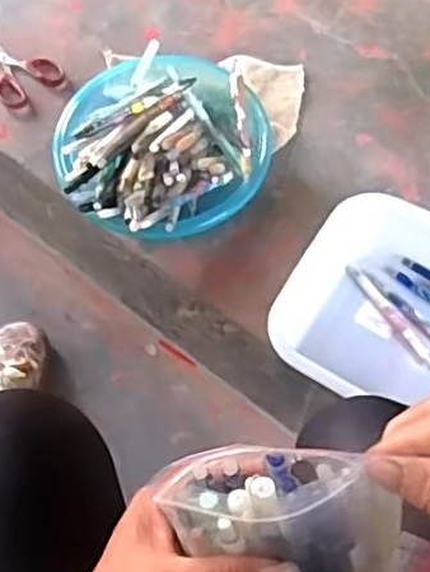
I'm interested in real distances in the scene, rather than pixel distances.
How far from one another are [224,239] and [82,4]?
1.352 feet

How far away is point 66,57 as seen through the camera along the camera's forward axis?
0.923m

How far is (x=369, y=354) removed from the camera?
73.6 centimetres

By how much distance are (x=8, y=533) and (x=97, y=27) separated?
0.723 metres

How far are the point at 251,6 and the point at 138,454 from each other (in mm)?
599

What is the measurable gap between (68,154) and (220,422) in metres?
0.372

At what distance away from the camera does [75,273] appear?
97.2cm

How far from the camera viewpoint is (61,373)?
902 millimetres

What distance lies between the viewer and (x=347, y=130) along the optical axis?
2.893 feet

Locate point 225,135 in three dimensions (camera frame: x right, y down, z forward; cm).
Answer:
(1.0, -16.2, 79.5)

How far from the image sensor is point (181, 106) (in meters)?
0.792

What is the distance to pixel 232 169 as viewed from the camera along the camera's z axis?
80.1 centimetres

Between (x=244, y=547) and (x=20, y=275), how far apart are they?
0.718 meters

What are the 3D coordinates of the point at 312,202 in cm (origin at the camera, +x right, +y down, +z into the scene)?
(10.8, -9.3, 83.6)

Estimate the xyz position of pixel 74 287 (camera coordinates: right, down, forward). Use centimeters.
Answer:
(-18.8, 0.3, 96.3)

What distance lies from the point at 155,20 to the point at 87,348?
0.439 metres

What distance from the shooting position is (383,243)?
77.8 centimetres

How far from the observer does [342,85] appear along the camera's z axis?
3.003 feet
